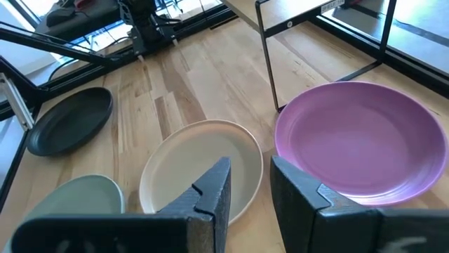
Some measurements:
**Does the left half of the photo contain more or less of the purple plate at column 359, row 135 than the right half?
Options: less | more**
less

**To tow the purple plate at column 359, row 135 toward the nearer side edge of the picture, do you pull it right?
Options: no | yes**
yes

